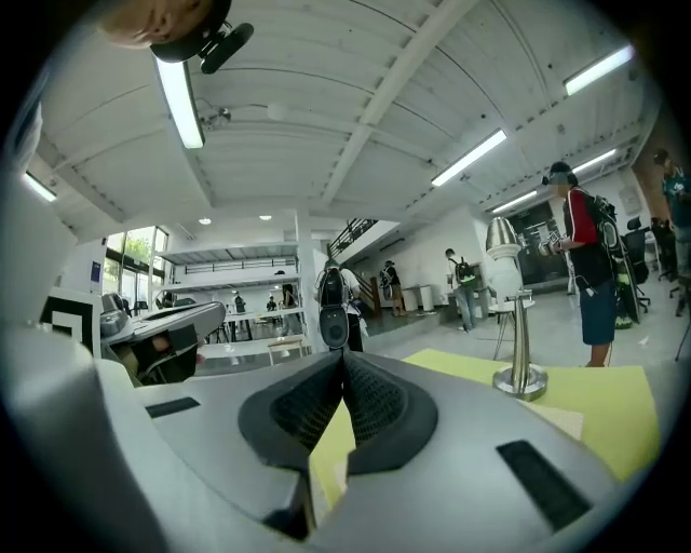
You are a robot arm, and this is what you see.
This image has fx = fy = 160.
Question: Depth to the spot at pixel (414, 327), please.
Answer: 3.21 meters

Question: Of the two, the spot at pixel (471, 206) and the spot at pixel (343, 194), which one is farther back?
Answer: the spot at pixel (471, 206)

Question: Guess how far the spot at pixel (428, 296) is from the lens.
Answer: 4.23 meters

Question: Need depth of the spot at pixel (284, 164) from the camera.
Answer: 1.89 meters

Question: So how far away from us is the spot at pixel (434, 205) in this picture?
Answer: 3.46 meters

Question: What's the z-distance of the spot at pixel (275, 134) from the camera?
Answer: 1.41 meters

